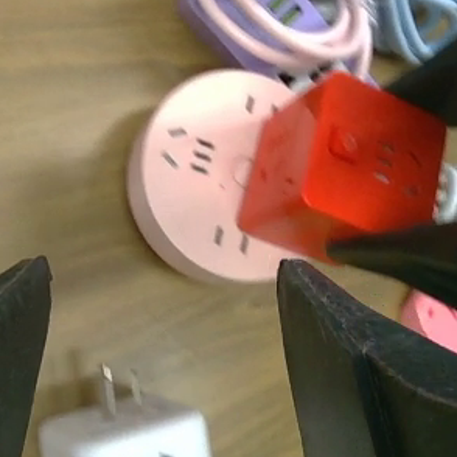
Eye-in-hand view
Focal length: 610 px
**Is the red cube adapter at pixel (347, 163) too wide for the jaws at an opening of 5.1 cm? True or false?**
true

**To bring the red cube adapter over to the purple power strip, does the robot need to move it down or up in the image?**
up

